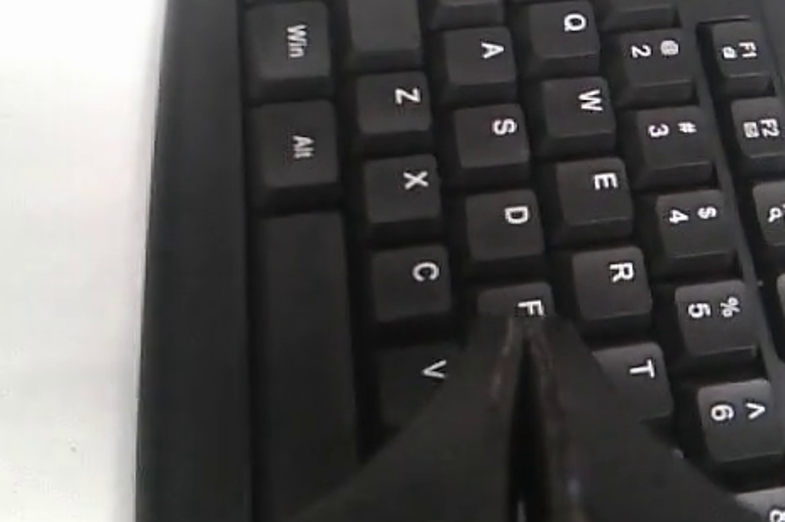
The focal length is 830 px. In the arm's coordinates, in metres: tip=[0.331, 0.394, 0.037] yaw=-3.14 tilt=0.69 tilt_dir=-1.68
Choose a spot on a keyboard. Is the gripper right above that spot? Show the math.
Keyboard: pixel (311, 72)
Going straight down, the gripper lands at: (500, 433)
Gap right in the image ≈ -0.040 m
Gap up in the image ≈ 0.071 m
Image right, in the arm's axes = (cos(yaw), sin(yaw)) = (cos(-3.14), sin(-3.14)) = (-1.000, -0.002)
Image up, in the arm's axes = (-sin(yaw), cos(yaw)) = (0.002, -1.000)
Move = gap right × image right + gap up × image up = -0.040 × (-1.000, -0.002) + 0.071 × (0.002, -1.000) = (0.040, -0.071) m
Goal = tip + move = (0.331, 0.394) + (0.040, -0.071) = (0.371, 0.323) m
Length of the move = √(0.040² + (-0.071)²) = 0.081 m
Lined up (within 0.02 m)? 0.081 ≥ 0.02, so no
